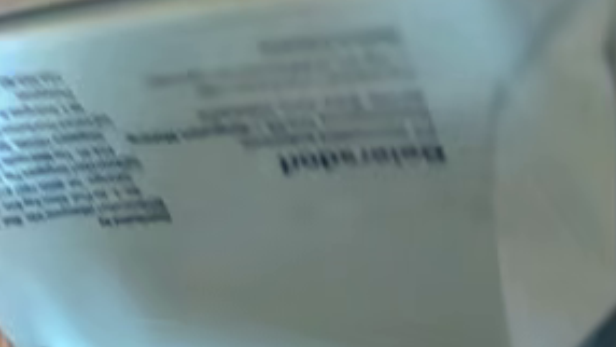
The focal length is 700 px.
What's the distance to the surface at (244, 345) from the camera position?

0.083 meters

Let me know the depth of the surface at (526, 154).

0.063 meters

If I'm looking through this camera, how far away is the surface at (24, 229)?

0.077 meters

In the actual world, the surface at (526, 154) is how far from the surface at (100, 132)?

0.040 meters

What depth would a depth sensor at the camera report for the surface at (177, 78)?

0.064 meters

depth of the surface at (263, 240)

0.073 meters

